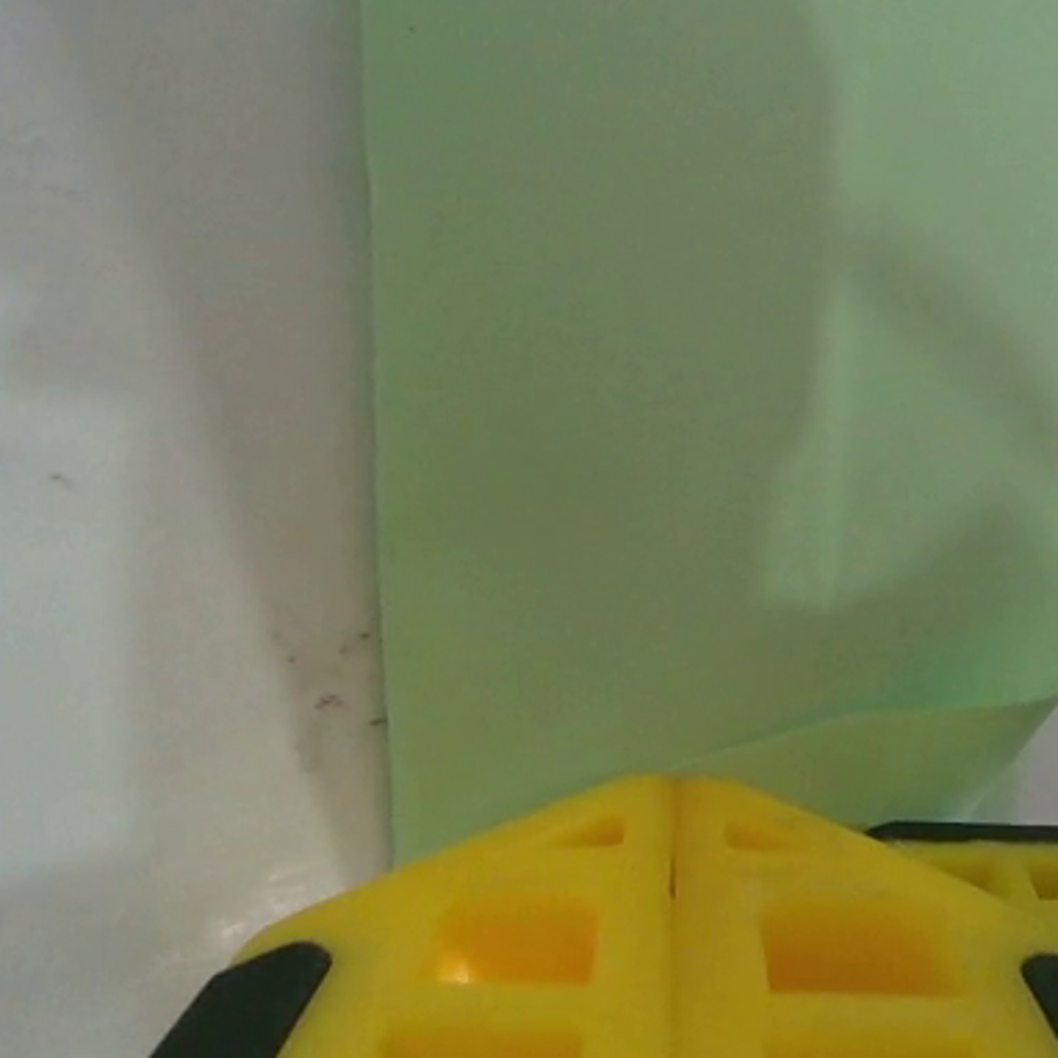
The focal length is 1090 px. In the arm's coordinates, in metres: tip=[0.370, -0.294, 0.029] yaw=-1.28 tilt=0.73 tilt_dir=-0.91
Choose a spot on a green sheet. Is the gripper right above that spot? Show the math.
Green sheet: at (732, 114)
Going straight down, the gripper lands at: (571, 764)
Offset right in the image ≈ 0.019 m
Offset up in the image ≈ 0.061 m
Image right, in the arm's axes = (cos(yaw), sin(yaw)) = (cos(-1.28), sin(-1.28)) = (0.287, -0.958)
Image up, in the arm's axes = (-sin(yaw), cos(yaw)) = (0.958, 0.287)
Move = offset right · image right + offset up · image up = 0.019 · (0.287, -0.958) + 0.061 · (0.958, 0.287) = (0.064, -0.001) m
Goal = tip + move = (0.370, -0.294) + (0.064, -0.001) = (0.434, -0.295) m
Distance to move = √(0.064² + (-0.001)²) = 0.064 m
Lined up (within 0.02 m)? 0.064 ≥ 0.02, so no
